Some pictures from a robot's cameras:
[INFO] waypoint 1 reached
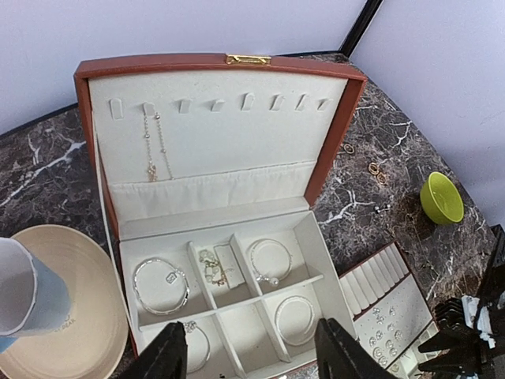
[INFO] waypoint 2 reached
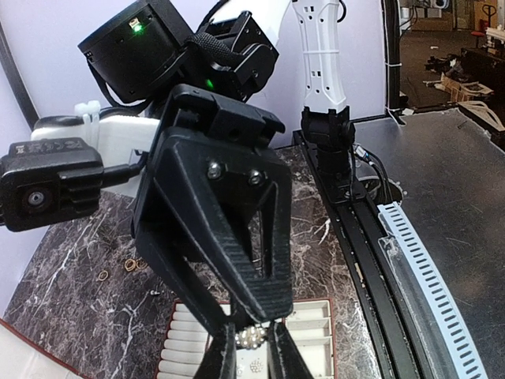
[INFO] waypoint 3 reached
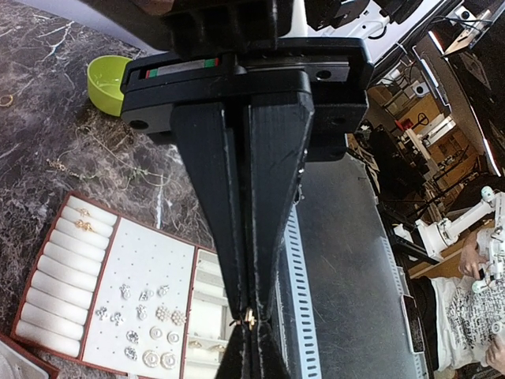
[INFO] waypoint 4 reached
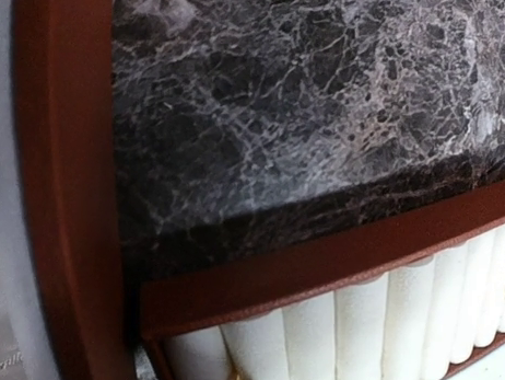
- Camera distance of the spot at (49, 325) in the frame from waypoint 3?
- The spot at (49, 325) in the frame from waypoint 3 sits about 16.0 cm away.
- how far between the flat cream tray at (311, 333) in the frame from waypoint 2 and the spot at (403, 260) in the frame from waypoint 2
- It comes to 16.9 cm.
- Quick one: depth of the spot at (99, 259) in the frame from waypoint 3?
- The camera is 22.1 cm from the spot at (99, 259) in the frame from waypoint 3.
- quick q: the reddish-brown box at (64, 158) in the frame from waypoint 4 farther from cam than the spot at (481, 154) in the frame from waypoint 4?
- no
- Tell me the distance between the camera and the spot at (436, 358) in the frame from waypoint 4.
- About 11.0 cm from the camera.
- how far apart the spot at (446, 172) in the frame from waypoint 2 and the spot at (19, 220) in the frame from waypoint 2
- Around 62.4 cm.
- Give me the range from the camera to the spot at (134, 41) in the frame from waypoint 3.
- 50.4 cm or so.
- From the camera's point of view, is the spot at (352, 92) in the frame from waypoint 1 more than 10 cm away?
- yes
